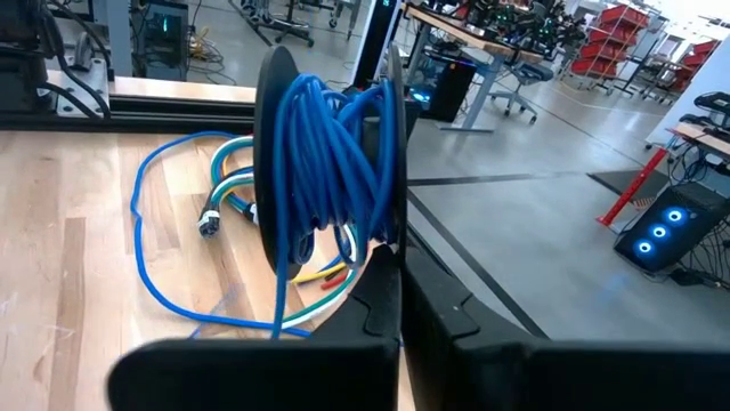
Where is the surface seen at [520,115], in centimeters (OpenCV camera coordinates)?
(178.5, -97.9, 416.8)

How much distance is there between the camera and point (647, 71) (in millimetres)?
5200

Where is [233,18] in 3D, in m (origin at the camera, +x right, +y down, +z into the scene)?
(-1.459, -2.046, 4.087)

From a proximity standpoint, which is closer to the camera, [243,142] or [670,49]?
[243,142]

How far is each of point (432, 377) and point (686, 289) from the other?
9.395 ft

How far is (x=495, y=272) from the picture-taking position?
70.45 inches

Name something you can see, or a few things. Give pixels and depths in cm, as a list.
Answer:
- black spool [266, 171]: 10.1 cm

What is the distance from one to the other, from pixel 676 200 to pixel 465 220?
1.166m

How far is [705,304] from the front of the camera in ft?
6.870

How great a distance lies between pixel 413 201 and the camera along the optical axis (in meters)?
2.094

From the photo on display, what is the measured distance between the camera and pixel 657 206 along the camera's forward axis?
210.3cm

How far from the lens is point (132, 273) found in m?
0.307

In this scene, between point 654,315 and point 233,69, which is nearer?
point 654,315

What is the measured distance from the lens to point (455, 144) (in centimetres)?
298.9

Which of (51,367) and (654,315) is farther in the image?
(654,315)

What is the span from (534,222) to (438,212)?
0.690 metres

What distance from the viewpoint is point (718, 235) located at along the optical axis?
8.638 ft

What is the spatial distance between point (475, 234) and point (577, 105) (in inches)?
168.66
